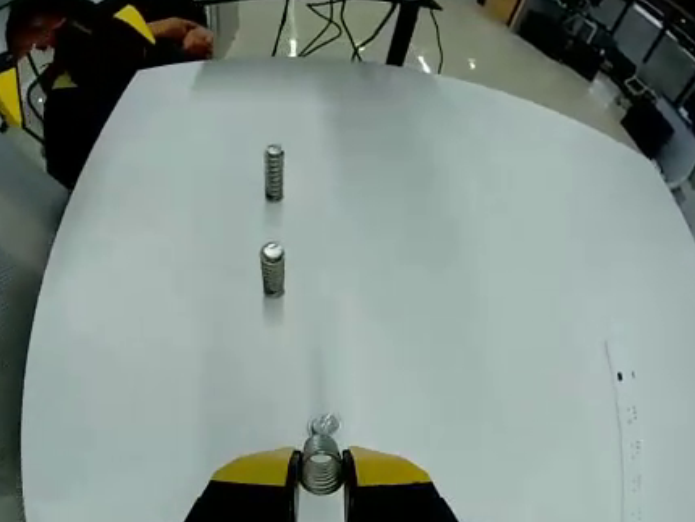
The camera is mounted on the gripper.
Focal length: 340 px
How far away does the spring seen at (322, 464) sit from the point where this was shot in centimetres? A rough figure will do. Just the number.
11
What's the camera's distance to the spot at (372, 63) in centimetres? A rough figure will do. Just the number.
47
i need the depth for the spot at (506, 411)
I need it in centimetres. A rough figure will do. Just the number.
24
